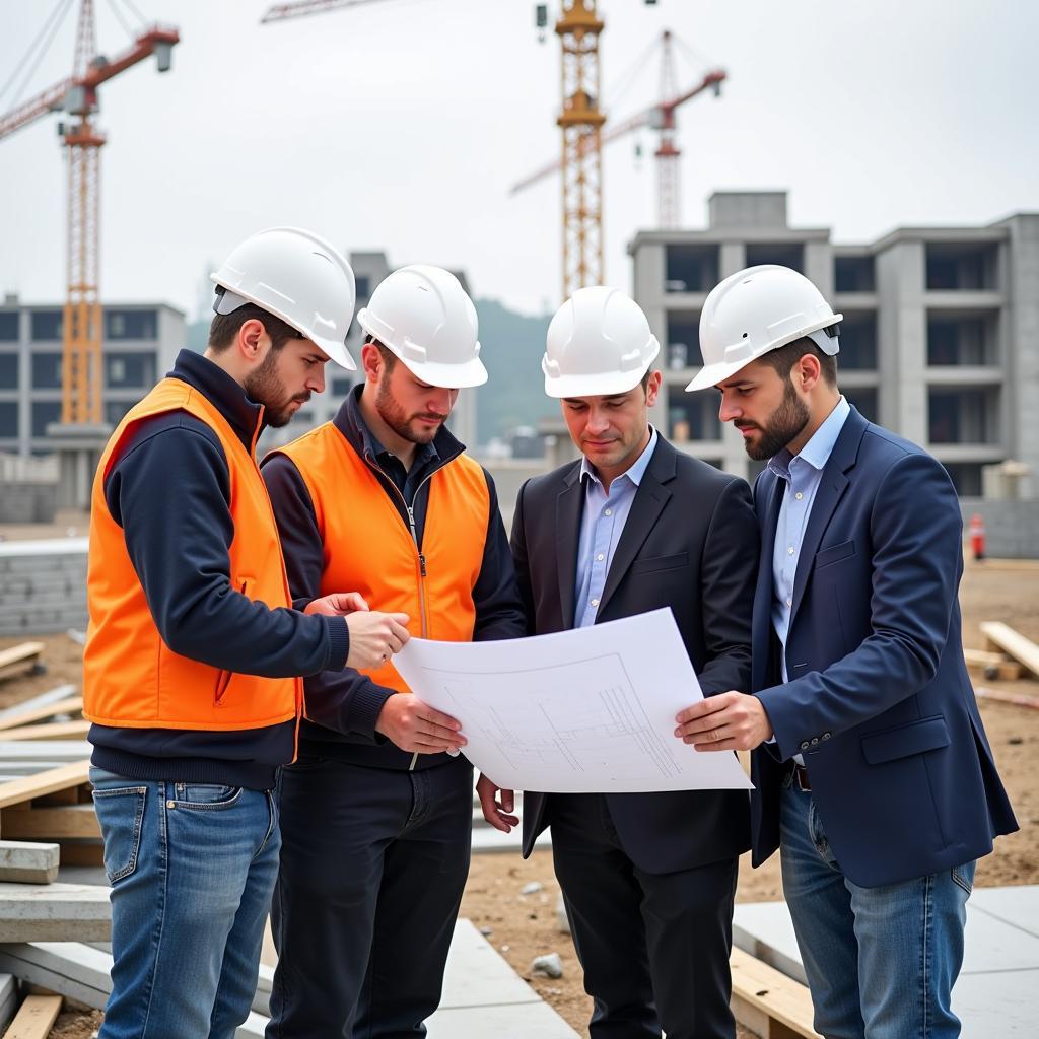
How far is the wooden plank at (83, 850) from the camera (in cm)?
520.7
